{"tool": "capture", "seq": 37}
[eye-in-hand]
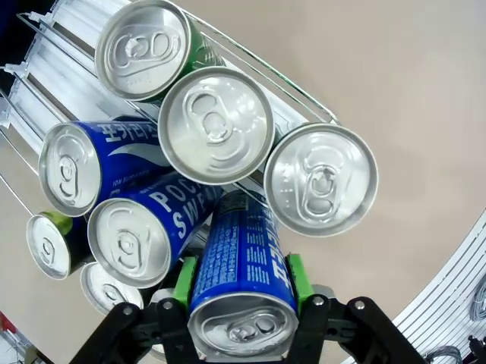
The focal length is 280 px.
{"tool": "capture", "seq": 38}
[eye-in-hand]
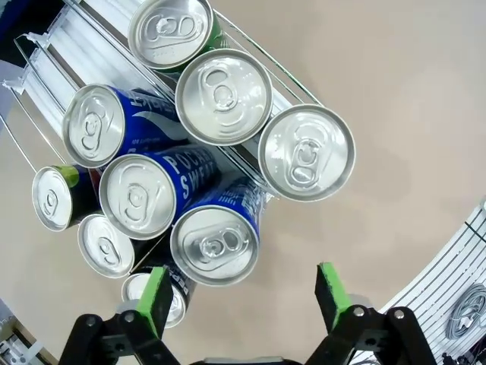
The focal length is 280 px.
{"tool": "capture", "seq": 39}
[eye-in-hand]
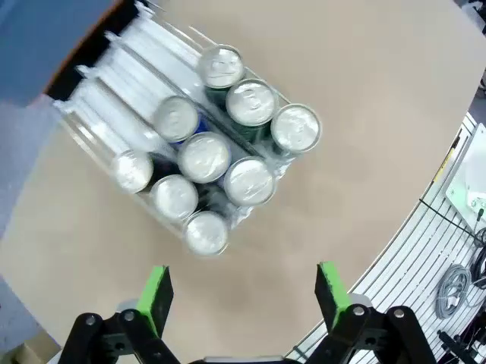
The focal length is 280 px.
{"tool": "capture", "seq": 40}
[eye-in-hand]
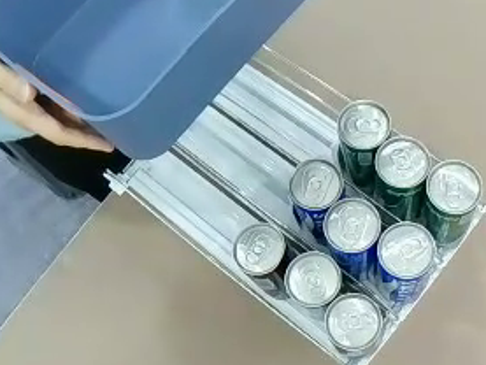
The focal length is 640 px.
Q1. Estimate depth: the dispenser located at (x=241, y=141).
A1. around 76.5 cm

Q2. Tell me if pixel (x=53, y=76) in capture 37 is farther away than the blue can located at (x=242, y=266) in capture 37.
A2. yes

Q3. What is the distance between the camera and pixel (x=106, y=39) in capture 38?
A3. around 26.6 cm

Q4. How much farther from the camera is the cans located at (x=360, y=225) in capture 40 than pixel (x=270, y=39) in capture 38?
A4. 30.1 cm

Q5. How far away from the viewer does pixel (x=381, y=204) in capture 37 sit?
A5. around 25.8 cm

